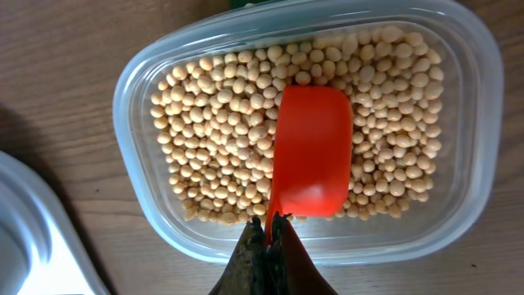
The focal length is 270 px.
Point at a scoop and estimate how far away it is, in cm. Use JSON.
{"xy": [312, 159], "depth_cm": 10.4}
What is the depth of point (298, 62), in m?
0.121
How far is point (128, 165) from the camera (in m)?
0.130
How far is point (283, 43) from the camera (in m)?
0.119
